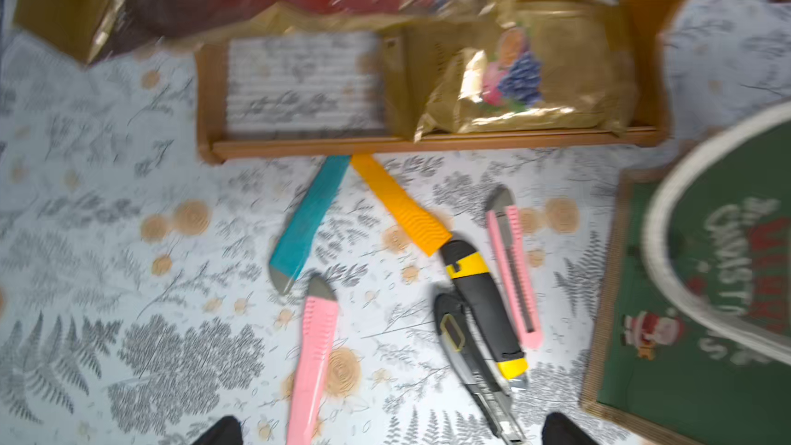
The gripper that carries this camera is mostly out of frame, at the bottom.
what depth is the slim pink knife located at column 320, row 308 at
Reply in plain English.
The distance between the lens and the slim pink knife located at column 320, row 308 is 313 mm.
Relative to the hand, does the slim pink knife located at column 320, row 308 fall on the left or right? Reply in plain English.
To reach the slim pink knife located at column 320, row 308, the hand has to go left.
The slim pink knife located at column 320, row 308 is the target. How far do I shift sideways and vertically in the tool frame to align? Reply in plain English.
The in-plane displacement from the gripper axis to the slim pink knife located at column 320, row 308 amounts to 68 mm left and 101 mm down.
